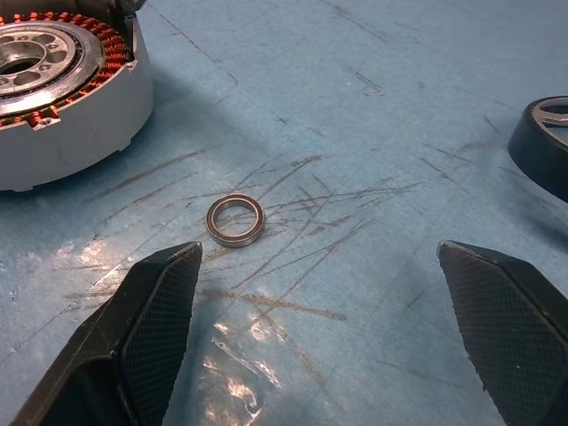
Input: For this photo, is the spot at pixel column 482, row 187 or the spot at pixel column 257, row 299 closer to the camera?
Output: spot at pixel column 257, row 299
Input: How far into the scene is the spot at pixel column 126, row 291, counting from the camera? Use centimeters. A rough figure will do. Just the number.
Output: 7
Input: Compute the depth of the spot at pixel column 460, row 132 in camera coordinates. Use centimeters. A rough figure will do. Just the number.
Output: 16
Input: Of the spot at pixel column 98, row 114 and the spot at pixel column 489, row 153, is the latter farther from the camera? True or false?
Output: True
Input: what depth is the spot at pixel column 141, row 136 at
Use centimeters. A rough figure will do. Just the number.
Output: 15
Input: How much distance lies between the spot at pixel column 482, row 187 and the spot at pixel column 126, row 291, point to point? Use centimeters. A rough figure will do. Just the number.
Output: 14
